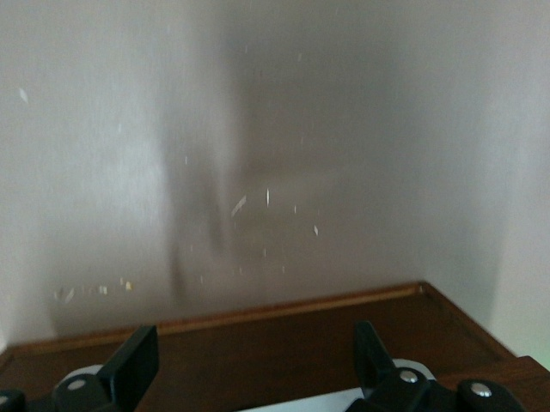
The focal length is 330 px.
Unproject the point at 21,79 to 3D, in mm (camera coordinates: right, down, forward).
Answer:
(-157, -80, 203)

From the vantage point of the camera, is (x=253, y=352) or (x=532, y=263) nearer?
(x=253, y=352)

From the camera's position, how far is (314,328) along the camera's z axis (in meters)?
0.251

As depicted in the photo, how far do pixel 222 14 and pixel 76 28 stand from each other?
88 mm

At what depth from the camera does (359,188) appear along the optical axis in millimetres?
265

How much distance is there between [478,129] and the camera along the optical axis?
0.267 meters

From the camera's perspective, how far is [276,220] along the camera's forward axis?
0.852 feet

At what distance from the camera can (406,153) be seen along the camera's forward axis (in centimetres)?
26.3

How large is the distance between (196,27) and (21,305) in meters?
0.234

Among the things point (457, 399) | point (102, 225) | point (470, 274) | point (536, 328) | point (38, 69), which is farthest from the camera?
point (536, 328)

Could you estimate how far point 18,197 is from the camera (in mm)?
221

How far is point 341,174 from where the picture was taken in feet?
0.848

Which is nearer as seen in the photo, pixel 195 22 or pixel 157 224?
pixel 195 22

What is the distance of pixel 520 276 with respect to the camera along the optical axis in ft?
1.049

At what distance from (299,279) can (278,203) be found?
0.069 m

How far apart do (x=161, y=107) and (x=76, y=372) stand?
182 mm

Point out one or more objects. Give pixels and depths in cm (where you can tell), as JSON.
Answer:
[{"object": "drawer", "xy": [284, 318], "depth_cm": 26.4}, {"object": "white bar handle", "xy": [318, 402]}]

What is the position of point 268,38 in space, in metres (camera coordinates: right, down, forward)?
(-0.006, -0.115, 0.221)
